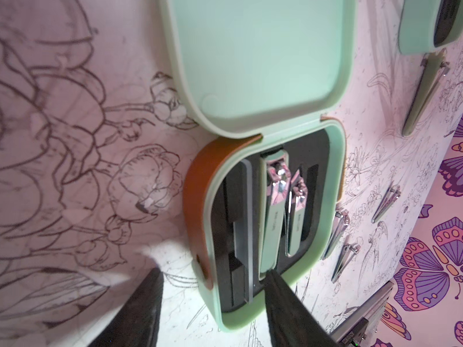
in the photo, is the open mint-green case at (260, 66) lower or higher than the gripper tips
The open mint-green case at (260, 66) is higher in the photo.

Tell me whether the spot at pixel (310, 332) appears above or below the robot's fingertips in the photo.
In the photo, the spot at pixel (310, 332) is below the robot's fingertips.

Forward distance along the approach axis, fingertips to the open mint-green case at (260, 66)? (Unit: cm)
Around 2.5 centimetres to go.

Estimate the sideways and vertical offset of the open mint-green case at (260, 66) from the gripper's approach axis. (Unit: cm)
The gripper should go 1.8 centimetres to the right and 8.8 centimetres up.

